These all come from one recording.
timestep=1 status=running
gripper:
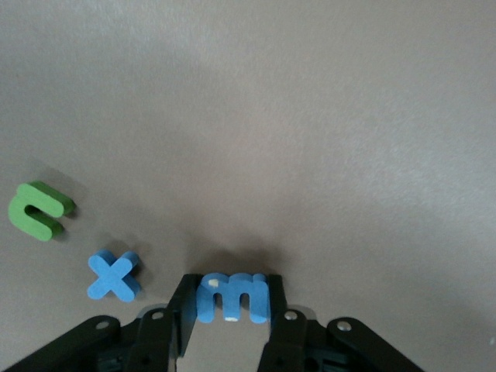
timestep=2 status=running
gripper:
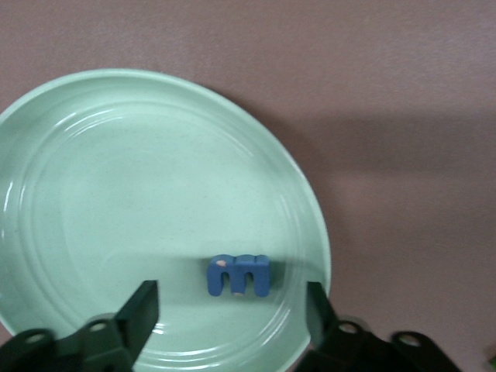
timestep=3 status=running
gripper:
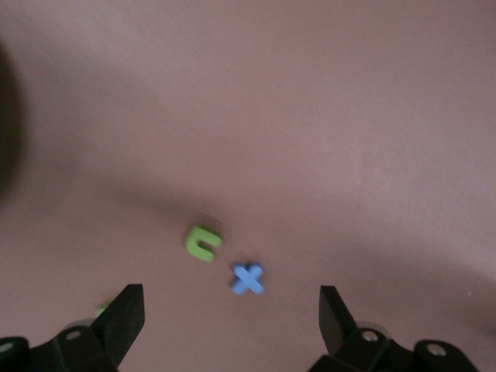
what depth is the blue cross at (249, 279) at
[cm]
24.5 cm

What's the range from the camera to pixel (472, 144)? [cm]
24.4 cm

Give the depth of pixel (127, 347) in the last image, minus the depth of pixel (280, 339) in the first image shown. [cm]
3.7 cm

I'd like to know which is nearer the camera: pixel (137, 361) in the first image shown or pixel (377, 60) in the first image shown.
pixel (137, 361) in the first image shown

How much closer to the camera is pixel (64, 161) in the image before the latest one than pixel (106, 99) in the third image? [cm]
5.0 cm

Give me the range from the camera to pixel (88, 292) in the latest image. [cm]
24.4 cm

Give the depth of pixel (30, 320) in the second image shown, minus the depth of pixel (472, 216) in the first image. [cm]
2.7 cm

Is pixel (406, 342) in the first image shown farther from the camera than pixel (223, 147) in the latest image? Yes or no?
no

